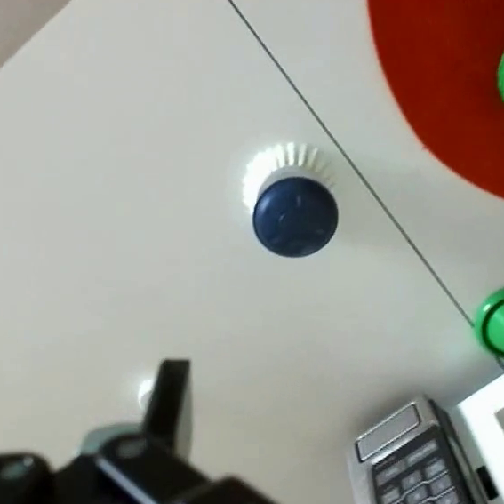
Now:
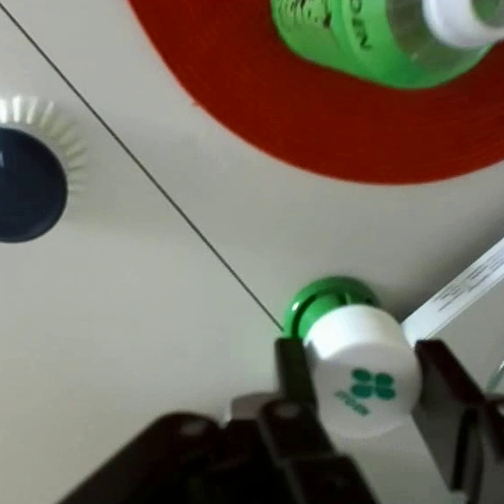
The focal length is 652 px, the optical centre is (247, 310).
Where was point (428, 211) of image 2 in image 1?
out of view
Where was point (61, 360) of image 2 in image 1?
[292, 341]
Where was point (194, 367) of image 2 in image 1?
[394, 352]
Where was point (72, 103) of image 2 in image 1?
[328, 146]
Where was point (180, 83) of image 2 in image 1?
[415, 132]
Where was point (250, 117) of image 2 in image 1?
[467, 158]
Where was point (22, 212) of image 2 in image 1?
[307, 238]
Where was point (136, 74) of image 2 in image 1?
[381, 125]
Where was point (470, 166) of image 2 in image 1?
out of view
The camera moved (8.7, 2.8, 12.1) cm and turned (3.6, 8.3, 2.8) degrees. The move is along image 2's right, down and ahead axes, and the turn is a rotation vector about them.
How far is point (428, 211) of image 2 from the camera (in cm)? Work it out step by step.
Match in image 1: out of view, so can't triangulate
Estimated depth ≈ 44.1 cm
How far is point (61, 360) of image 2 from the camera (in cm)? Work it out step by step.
Match in image 1: (292, 341)
Lens distortion: small
Without the rotation = (292, 341) rotated by (-3.6, -8.3, -2.8) degrees = (200, 382)
Disparity in x = 200 - 61 = 139 px
Pixels from centre = 200 - 247 = -47 px
Depth = (focal length * move right - pixels from centre * move ahead) / disparity = (652 * 8.7 - (-47) * 12.1) / 139 = (5672.4 - (-568.7)) / 139 = 6241.1 / 139 = 44.9 cm
